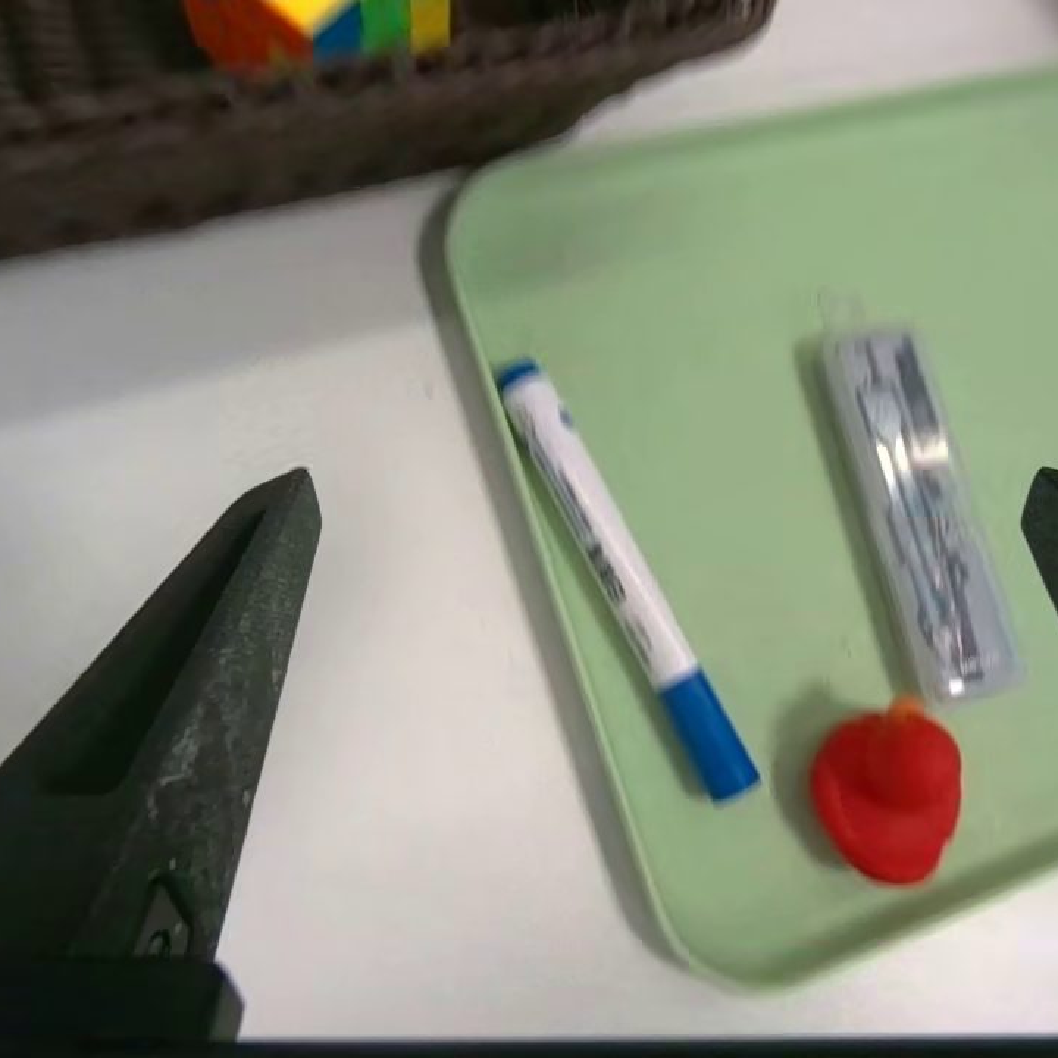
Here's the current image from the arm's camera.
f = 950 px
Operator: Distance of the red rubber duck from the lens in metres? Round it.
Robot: Roughly 0.26 m from the viewpoint.
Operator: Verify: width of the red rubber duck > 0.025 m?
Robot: Yes
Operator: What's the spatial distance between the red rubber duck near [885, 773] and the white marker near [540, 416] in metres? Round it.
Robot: Best guess: 0.14 m.
